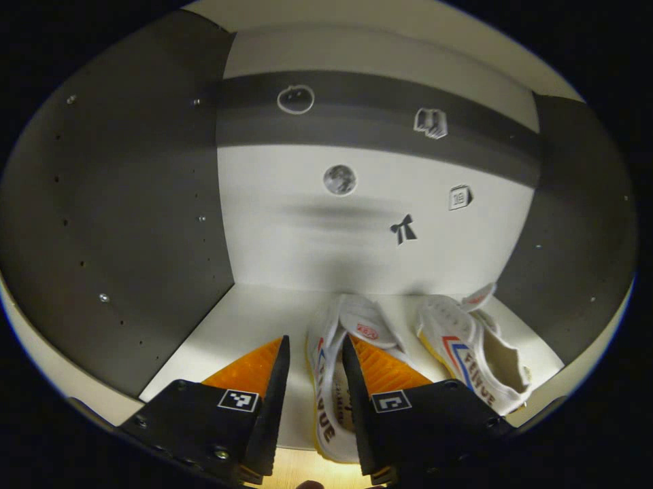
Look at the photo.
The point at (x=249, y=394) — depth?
Roughly 6.1cm.
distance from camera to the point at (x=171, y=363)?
Roughly 13.0cm.
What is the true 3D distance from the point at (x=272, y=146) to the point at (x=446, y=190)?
Roughly 20.3cm.
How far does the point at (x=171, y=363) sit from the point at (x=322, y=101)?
Roughly 32.2cm.
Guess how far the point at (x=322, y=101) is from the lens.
Roughly 17.5cm.
